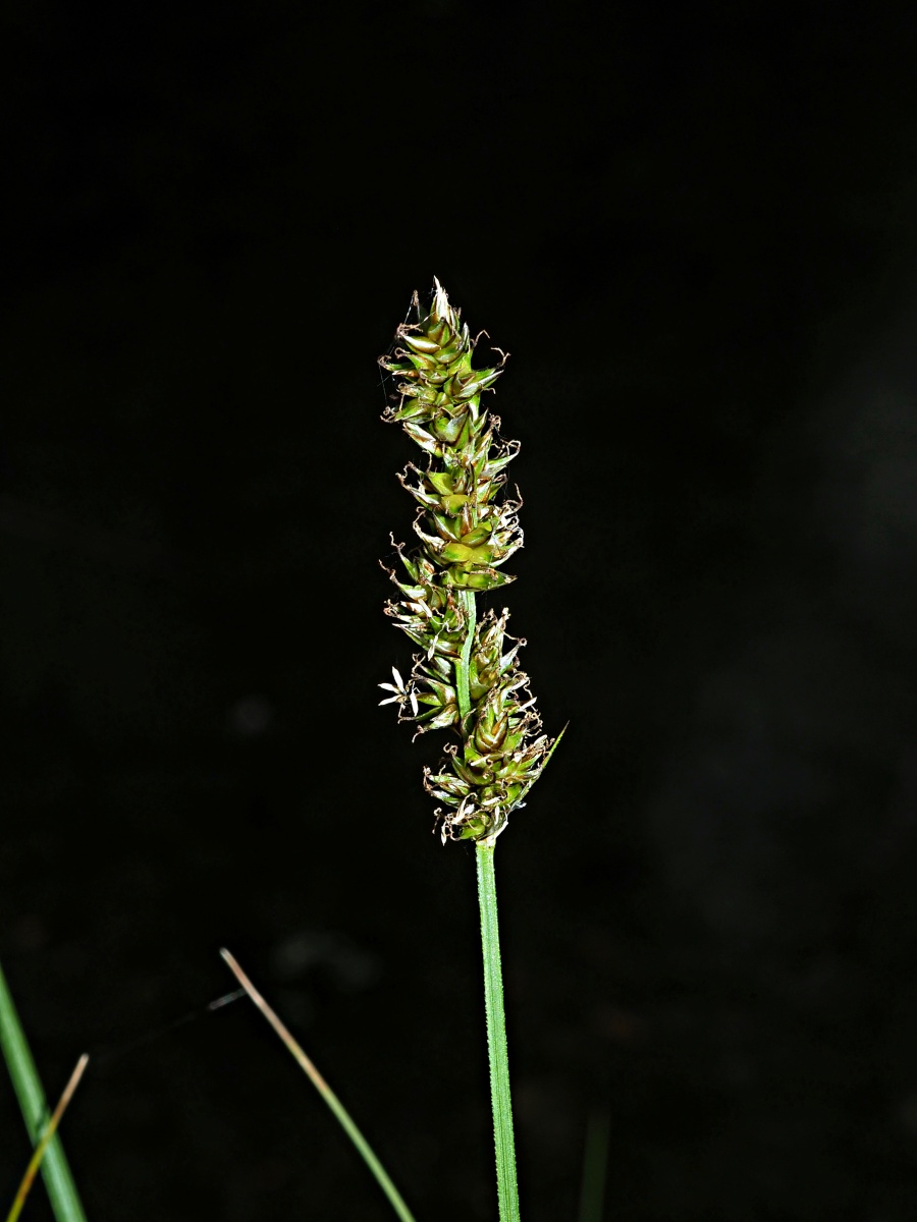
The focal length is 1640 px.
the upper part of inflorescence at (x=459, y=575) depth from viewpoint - 13.4 cm
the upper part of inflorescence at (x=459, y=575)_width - 0.9 cm
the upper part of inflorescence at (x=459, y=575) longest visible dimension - 4.5 cm
